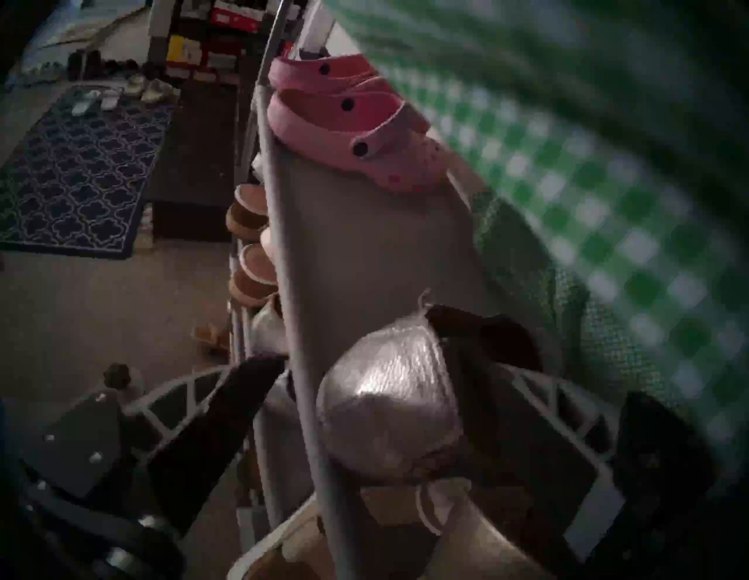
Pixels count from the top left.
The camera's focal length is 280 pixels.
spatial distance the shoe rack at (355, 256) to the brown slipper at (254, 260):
0.134 metres
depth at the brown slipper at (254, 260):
0.302 metres
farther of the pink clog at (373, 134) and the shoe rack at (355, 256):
the pink clog
